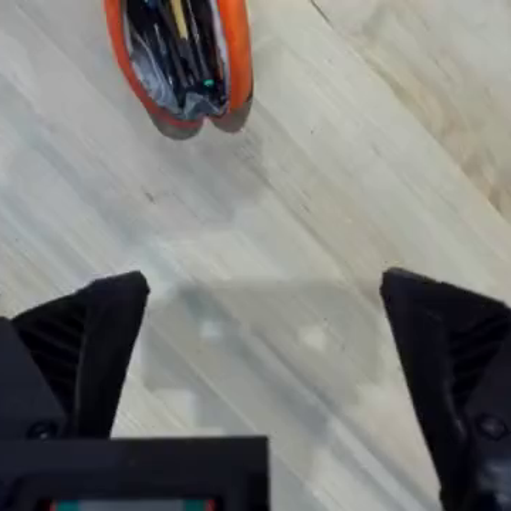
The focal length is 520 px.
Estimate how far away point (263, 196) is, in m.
0.428
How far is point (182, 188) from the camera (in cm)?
42.1
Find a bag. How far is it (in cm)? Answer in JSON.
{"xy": [232, 41], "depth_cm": 33.6}
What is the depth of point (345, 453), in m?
0.436
